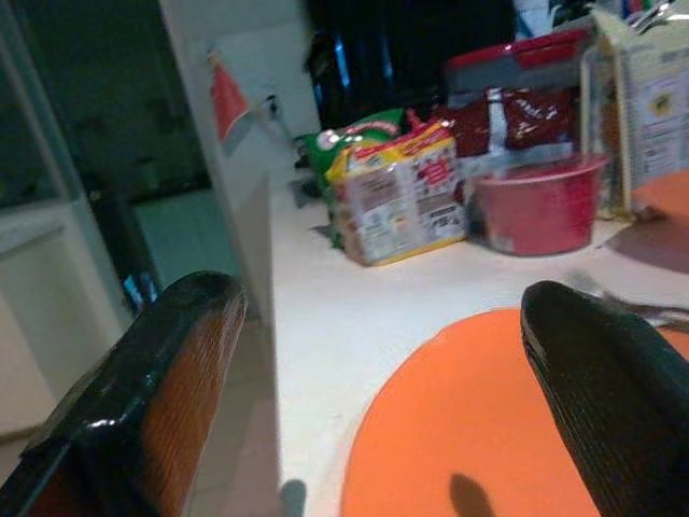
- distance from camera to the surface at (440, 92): 60.3 centimetres
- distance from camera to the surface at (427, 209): 49.0 centimetres
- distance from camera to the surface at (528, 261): 42.3 centimetres
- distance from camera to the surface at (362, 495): 18.4 centimetres
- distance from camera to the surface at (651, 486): 6.2 centimetres
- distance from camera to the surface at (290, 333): 37.9 centimetres
